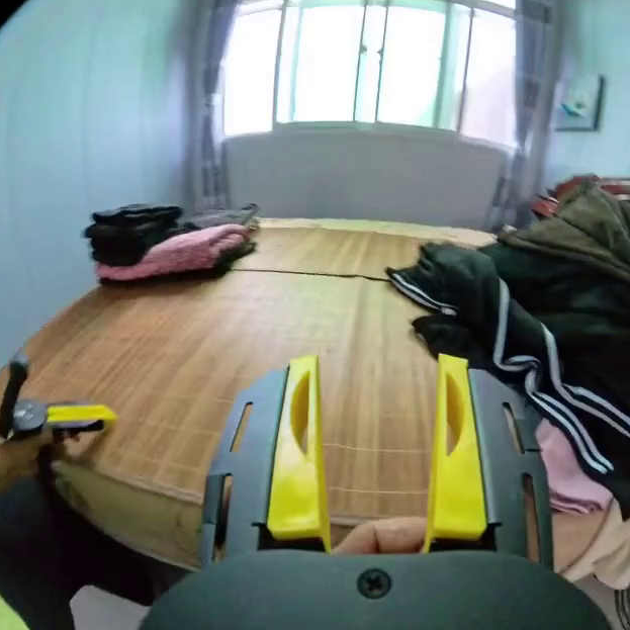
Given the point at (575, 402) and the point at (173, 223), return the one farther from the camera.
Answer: The more distant is the point at (173, 223).
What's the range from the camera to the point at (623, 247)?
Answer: It's roughly 28.9 centimetres from the lens.
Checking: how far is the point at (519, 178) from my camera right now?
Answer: About 176.8 centimetres.
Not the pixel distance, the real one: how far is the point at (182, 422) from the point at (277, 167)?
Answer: Estimated: 236.8 centimetres.
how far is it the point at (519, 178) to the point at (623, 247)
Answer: My estimate is 207.2 centimetres.
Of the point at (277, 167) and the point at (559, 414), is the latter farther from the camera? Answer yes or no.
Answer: no
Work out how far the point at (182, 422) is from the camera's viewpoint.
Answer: Around 43.1 centimetres.
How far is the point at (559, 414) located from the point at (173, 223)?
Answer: 143.9 centimetres or so.
